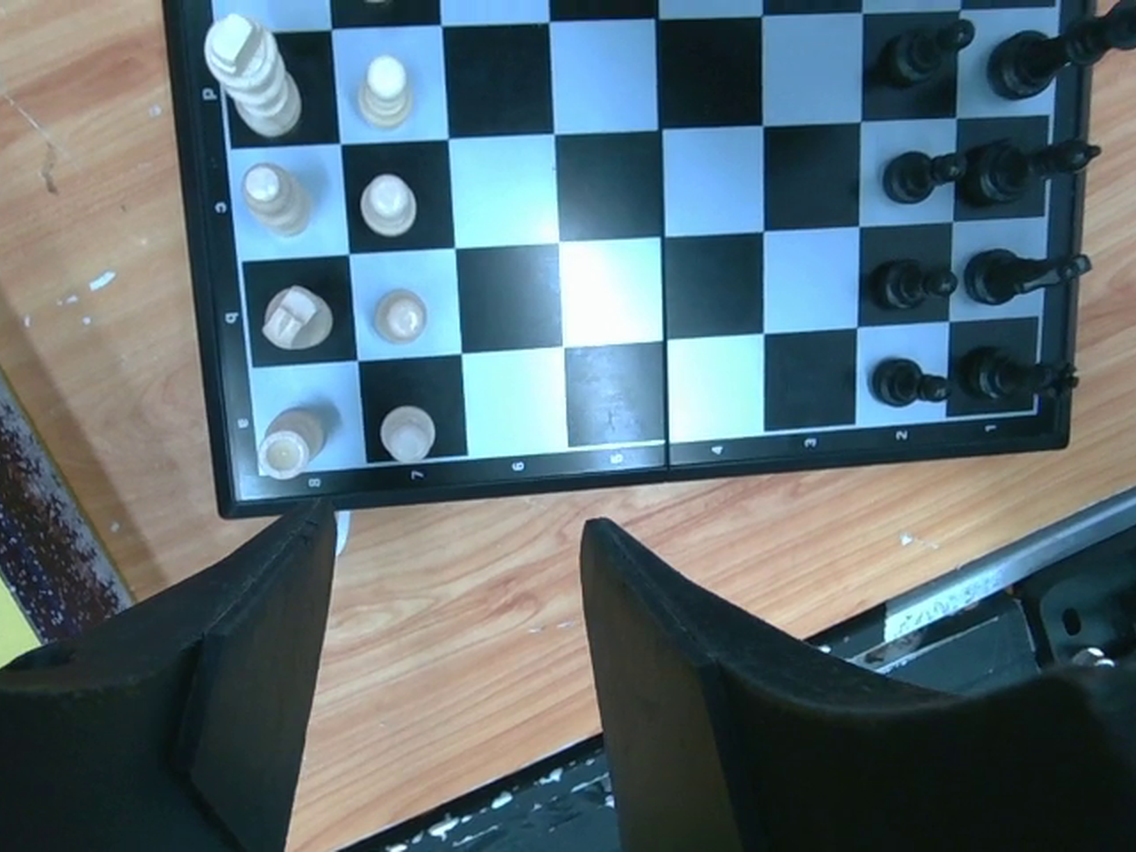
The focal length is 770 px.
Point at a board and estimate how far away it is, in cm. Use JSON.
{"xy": [641, 151], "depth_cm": 23.0}
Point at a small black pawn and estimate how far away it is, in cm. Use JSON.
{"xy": [907, 283], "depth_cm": 23.5}
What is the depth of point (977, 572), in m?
0.281
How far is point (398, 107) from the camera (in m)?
0.211
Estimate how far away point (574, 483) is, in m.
0.245
